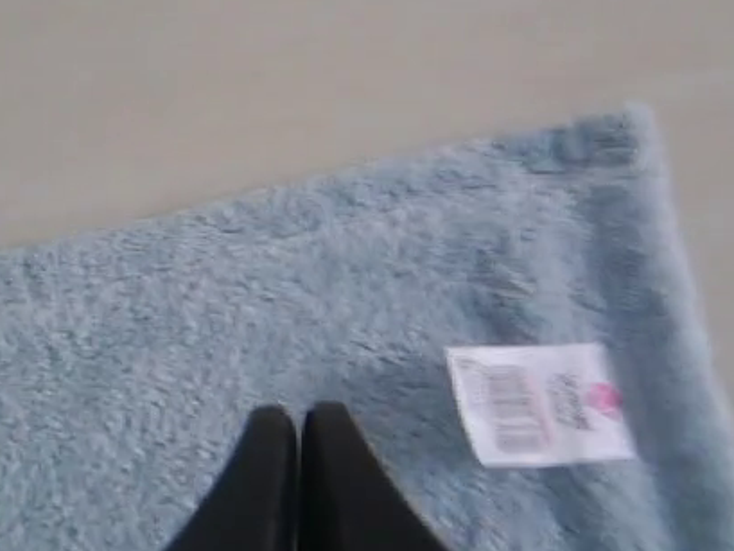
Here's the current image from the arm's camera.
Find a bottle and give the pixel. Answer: Not in the image.
Tell me the distance from the viewpoint to point (316, 17). (Unit: m) Answer: 0.304
If I'm looking through this camera, how far away is the towel at (94, 381)? (Unit: m) Answer: 0.262
